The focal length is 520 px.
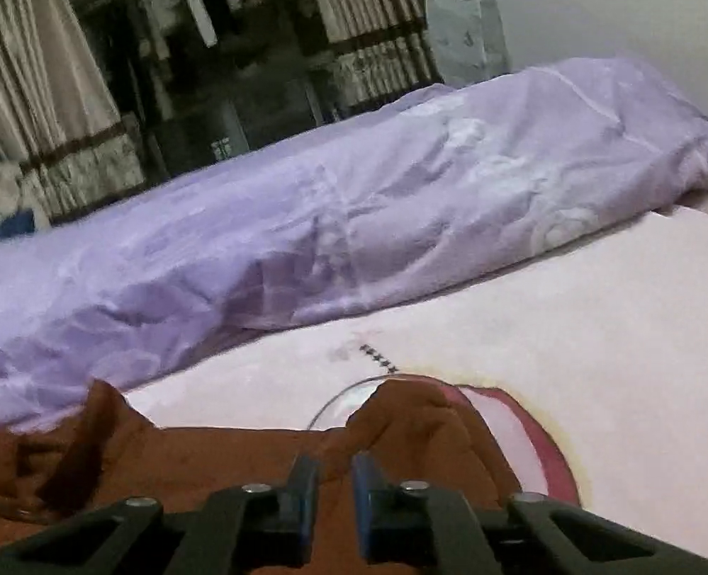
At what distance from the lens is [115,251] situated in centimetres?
71.4

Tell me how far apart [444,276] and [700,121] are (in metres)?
0.475

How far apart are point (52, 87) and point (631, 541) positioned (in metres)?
2.668

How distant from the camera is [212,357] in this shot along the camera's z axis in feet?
1.604

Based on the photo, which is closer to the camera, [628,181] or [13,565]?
[13,565]

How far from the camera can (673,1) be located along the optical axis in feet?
3.413

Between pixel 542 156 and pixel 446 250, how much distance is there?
198 millimetres

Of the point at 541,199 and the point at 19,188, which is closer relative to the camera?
the point at 541,199

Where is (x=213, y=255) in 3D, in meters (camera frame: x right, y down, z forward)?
(-0.143, -0.034, 0.530)

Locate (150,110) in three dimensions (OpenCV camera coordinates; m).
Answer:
(-1.269, -1.150, 3.064)

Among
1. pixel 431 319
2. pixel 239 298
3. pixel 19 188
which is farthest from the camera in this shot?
pixel 19 188

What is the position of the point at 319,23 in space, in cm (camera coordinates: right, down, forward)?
(-20.1, -165.3, 300.8)

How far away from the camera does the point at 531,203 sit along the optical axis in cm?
47.0

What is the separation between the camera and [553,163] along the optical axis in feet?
1.686

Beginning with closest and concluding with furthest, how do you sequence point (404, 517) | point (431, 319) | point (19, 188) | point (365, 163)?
point (404, 517)
point (431, 319)
point (365, 163)
point (19, 188)

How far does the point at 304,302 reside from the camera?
491mm

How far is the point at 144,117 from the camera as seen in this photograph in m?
3.032

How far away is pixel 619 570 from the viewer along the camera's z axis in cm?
5.9

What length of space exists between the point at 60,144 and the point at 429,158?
2148 millimetres

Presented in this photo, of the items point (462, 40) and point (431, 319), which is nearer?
point (431, 319)

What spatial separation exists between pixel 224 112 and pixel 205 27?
69.7cm

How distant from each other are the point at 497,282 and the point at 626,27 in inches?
52.60

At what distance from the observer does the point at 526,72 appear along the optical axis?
2.454ft
